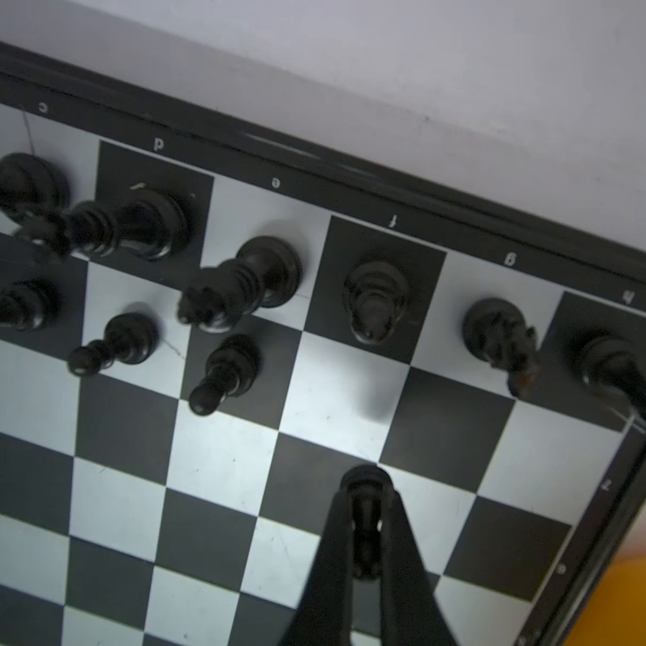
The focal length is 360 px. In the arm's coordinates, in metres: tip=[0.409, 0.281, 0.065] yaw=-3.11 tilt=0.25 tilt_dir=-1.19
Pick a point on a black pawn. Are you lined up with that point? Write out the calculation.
Black pawn: pixel (366, 522)
Where the gripper would land: (366, 443)
Error right in the image ≈ 0.002 m
Error up in the image ≈ 0.004 m
Image right, in the arm's axes = (cos(yaw), sin(yaw)) = (cos(-3.11), sin(-3.11)) = (-1.000, -0.032)
Image up, in the arm's axes = (-sin(yaw), cos(yaw)) = (0.032, -1.000)
Move = error right · image right + error up · image up = 0.002 · (-1.000, -0.032) + 0.004 · (0.032, -1.000) = (-0.002, -0.004) m
New position = tip + move = (0.409, 0.281) + (-0.002, -0.004) = (0.407, 0.277) m
Length of the move = √((-0.002)² + (-0.004)²) = 0.004 m
Lined up (within 0.02 m)? 0.004 < 0.02, so yes
